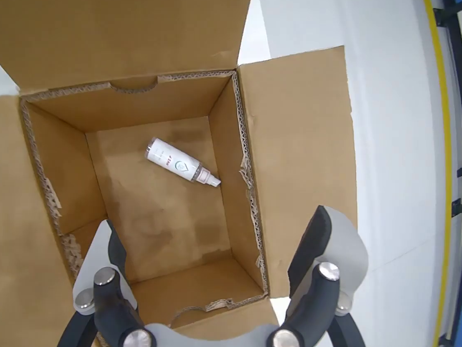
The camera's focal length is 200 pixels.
For a two-finger grasp, how wide is the white bottle (cm)? Format: JSON
Answer: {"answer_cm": 3.7}
Length of the white bottle (cm)? Format: JSON
Answer: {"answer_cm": 13.7}
which of the white bottle and the box does the camera see from farther away
Format: JSON
Answer: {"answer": "white bottle"}
